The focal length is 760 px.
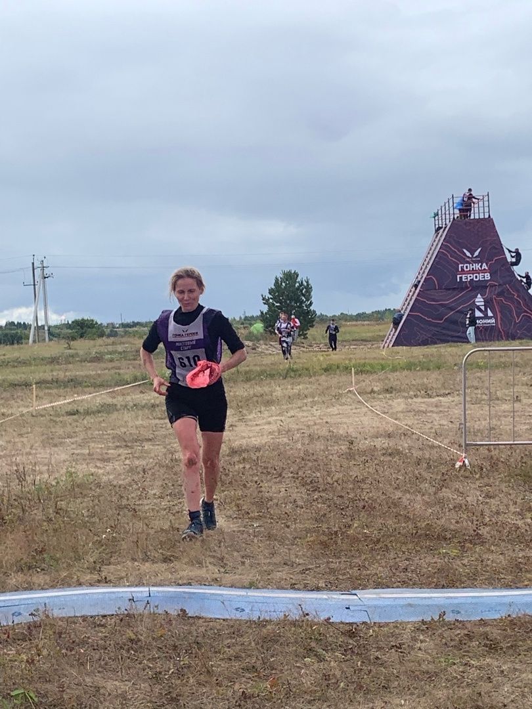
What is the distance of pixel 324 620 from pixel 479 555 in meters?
1.57

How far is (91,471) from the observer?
7.82 m

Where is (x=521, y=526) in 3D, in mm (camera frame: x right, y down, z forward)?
(1838, 1242, 5441)

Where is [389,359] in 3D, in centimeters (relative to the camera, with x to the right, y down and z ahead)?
(385, 15, 2348)

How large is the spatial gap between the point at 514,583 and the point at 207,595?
5.76 feet

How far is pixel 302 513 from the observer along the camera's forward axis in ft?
19.3

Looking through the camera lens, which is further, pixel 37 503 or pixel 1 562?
pixel 37 503

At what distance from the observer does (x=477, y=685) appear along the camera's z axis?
3018 mm

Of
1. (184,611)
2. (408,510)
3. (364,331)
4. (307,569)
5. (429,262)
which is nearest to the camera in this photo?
(184,611)

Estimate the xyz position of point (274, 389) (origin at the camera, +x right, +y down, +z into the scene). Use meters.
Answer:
(0.17, 0.72, 15.38)

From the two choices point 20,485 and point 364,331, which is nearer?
point 20,485

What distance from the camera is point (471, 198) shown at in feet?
119

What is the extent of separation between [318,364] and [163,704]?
62.9 feet

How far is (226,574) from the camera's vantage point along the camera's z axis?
14.7 feet

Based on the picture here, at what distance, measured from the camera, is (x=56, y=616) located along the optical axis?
3693 mm

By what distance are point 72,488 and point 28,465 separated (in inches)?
68.9

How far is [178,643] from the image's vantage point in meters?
3.41

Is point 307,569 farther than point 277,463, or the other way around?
point 277,463

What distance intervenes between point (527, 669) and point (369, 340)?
136ft

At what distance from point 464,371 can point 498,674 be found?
4987 mm

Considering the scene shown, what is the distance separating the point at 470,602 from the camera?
3.94 meters

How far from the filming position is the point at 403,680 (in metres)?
3.06

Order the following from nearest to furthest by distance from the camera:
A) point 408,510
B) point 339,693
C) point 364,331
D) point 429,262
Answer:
point 339,693, point 408,510, point 429,262, point 364,331
